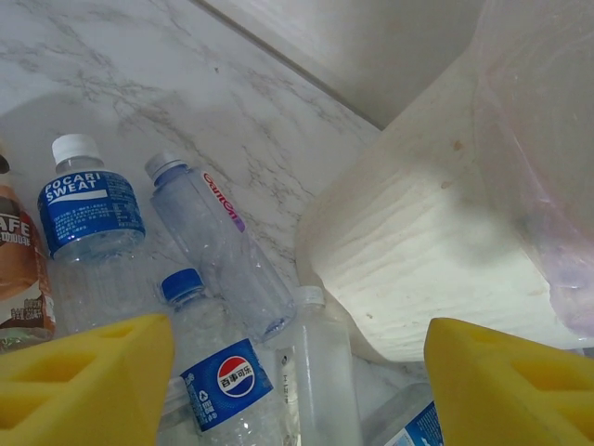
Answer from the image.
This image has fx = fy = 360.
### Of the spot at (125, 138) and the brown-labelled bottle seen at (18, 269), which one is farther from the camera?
the spot at (125, 138)

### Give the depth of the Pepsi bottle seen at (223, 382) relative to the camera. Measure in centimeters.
approx. 24.6 cm

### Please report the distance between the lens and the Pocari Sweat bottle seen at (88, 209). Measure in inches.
approx. 9.5 in

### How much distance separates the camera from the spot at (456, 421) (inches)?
approx. 3.1 in

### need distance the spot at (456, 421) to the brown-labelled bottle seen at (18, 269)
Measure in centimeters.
approx. 23.8 cm

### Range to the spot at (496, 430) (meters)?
approx. 0.063 m

